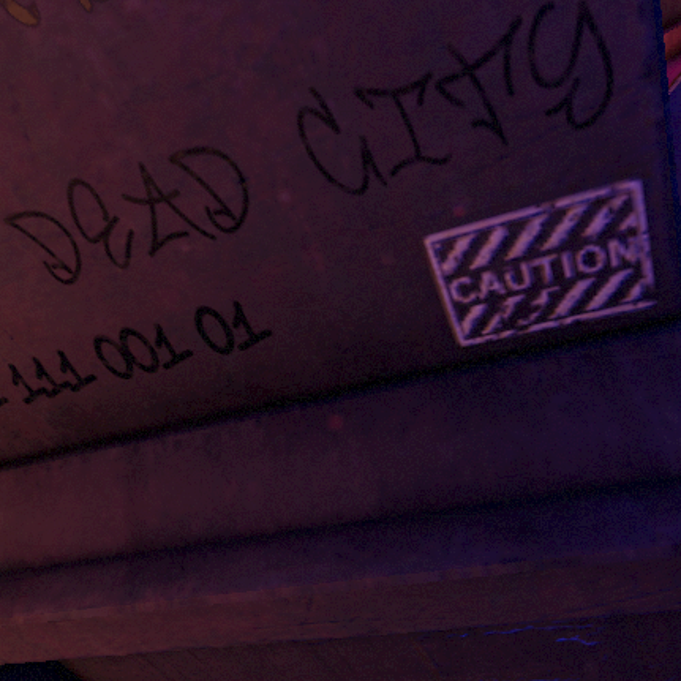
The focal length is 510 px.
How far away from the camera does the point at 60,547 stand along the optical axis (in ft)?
11.2

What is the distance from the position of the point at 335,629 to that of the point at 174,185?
228cm

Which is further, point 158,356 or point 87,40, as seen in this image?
point 158,356

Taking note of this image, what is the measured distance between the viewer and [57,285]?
271cm

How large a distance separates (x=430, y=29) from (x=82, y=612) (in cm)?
337

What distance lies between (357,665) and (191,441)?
6.13ft

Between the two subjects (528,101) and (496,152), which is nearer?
(528,101)

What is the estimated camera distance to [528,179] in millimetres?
1886

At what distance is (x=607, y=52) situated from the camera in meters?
1.58

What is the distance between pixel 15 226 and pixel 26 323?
57 centimetres

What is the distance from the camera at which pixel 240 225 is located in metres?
2.29

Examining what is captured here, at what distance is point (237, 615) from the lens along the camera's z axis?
2.78 m

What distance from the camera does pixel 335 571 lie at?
2.52m

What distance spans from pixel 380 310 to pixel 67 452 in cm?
234

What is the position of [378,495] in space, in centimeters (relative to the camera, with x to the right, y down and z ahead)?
(21, 76, 259)

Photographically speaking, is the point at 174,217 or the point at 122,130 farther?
the point at 174,217

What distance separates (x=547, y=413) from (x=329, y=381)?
3.64 feet

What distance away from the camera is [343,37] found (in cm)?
175

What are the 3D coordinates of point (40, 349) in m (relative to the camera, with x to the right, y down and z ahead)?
(-1.60, 0.03, 3.00)

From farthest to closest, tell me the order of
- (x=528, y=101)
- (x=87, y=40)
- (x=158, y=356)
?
(x=158, y=356) > (x=87, y=40) > (x=528, y=101)

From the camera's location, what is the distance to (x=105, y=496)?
331cm

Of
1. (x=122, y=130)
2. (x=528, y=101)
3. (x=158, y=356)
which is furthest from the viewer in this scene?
(x=158, y=356)

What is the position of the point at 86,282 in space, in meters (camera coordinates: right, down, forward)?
(-1.22, -0.30, 2.66)
